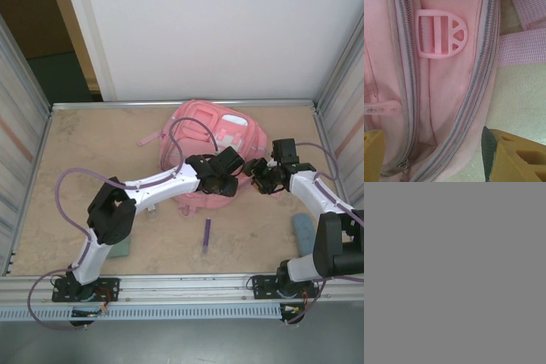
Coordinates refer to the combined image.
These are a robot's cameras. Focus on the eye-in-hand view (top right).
<question>What is the distance between the camera and the pink strap at (541, 43)?</question>
<answer>Roughly 131 mm.</answer>
<question>How deep is the pink plastic buckle at (441, 34) relative to the fingertips, in the gripper's pointing direction?</question>
<answer>Roughly 55 mm.</answer>
<question>With a tolerance of 50 mm, is the gripper pointed at the pink strap at (541, 43)?</question>
<answer>No.</answer>
<question>Is the gripper's aim off the pink plastic buckle at (441, 34) by no more than 50 mm?</question>
<answer>Yes.</answer>
